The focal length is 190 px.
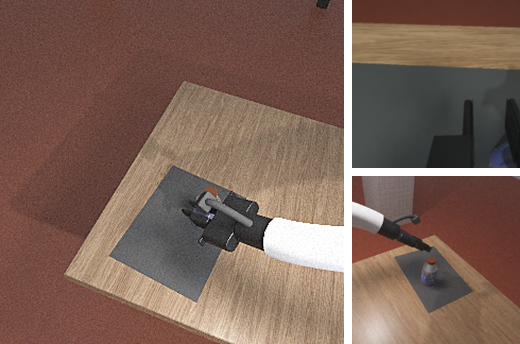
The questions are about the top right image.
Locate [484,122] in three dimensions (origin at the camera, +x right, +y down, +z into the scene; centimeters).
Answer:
(6.5, 5.1, 24.0)

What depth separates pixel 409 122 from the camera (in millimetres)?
231

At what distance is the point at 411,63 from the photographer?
0.28m

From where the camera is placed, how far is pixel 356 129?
0.22 meters

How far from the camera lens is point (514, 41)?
32.8cm

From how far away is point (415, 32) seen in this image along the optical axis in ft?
1.00

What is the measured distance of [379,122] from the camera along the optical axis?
228 millimetres

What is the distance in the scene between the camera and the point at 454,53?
294 millimetres

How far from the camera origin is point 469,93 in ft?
0.85

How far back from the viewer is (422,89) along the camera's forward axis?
0.840 feet
